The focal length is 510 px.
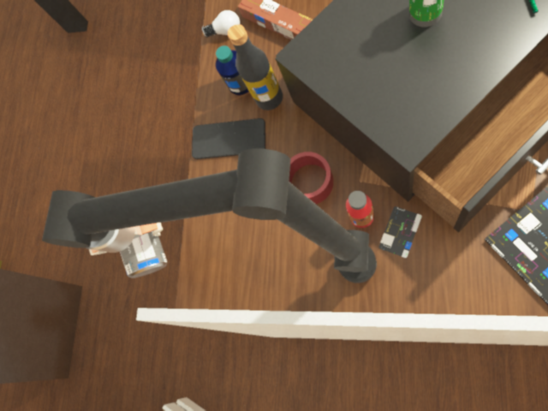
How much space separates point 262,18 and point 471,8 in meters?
0.441

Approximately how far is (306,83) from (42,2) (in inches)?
70.96

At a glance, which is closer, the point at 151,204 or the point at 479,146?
the point at 151,204

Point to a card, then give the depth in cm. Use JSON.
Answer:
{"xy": [400, 232], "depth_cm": 92.6}

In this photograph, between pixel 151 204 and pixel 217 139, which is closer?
pixel 151 204

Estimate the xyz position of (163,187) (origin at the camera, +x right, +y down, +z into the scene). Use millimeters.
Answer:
(-119, -20, 549)

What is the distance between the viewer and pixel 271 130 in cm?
104.7

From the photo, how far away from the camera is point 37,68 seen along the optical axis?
238.6 cm

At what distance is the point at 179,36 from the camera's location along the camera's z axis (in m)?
2.253

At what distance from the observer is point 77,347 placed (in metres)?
1.956

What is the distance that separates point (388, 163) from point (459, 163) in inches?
6.83

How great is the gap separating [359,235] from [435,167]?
247 millimetres

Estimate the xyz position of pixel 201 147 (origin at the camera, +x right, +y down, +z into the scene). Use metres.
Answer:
(-0.151, -0.121, 1.064)

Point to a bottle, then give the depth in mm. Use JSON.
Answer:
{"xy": [360, 209], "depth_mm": 853}

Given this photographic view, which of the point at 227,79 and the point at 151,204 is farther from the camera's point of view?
the point at 227,79

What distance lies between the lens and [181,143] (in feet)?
6.885

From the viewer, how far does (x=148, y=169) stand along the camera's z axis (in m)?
2.100

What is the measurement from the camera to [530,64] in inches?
37.11

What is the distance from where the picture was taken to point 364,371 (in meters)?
1.689
